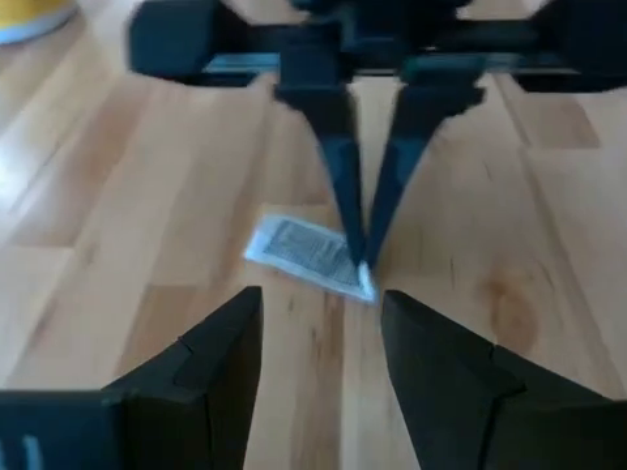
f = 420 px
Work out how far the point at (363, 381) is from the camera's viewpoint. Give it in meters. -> 0.153 m
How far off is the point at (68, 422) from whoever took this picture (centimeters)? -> 3.3 cm
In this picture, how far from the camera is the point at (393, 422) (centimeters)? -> 14.4 cm
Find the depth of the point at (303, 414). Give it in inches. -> 5.8 in
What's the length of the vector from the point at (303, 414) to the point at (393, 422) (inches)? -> 1.2 in
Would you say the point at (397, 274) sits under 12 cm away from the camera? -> no
